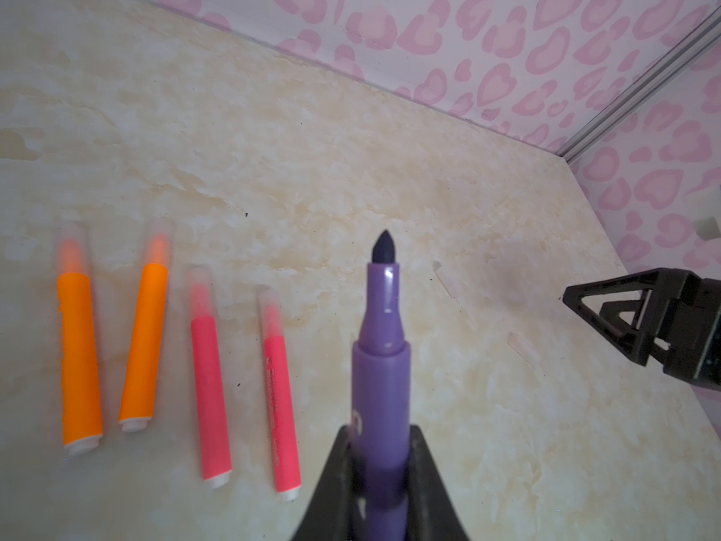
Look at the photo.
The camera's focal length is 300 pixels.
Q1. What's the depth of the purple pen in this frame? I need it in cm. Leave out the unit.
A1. 6.8

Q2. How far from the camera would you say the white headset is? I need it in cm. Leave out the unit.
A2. Can't see any white headset

